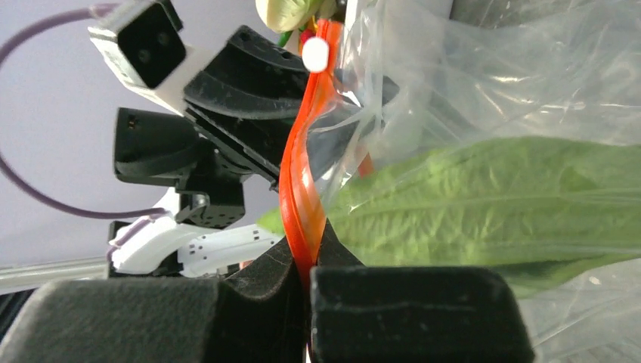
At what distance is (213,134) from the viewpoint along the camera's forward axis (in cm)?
22.7

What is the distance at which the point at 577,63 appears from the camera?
0.27 m

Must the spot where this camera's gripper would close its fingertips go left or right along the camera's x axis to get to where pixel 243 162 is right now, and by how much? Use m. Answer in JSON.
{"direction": "left", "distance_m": 0.056}

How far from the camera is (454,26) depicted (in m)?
0.38

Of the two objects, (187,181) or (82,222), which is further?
(82,222)

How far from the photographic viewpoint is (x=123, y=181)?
27.8cm

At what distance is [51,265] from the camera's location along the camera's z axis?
2.415 feet

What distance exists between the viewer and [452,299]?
0.03 metres

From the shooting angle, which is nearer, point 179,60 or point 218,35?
point 179,60

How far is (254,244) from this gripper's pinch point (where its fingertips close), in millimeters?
403

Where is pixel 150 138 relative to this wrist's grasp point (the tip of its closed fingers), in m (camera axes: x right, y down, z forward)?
(-0.138, -0.052, 0.116)

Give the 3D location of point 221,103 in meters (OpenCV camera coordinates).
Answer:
(-0.064, -0.047, 0.199)

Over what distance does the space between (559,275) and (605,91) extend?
15.4 cm

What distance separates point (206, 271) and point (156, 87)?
38.0 cm

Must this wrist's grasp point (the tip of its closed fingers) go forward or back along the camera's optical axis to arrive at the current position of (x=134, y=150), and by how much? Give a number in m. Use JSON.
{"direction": "forward", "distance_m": 0.110}

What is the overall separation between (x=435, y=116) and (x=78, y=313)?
0.40m

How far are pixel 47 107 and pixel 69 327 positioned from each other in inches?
30.42

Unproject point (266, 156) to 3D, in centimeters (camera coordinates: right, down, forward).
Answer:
(-4.0, -1.6, 22.0)

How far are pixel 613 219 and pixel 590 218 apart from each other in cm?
1.3

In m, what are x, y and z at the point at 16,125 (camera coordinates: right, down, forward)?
(-0.576, -0.100, 0.603)

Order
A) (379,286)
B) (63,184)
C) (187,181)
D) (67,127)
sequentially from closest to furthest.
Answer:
1. (379,286)
2. (187,181)
3. (67,127)
4. (63,184)

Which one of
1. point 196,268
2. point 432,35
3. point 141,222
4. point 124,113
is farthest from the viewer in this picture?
point 196,268

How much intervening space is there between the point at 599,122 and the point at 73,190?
866mm

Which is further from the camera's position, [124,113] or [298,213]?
[124,113]

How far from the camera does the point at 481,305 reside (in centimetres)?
3.1

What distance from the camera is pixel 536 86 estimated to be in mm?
299

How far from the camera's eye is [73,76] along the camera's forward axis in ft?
1.95
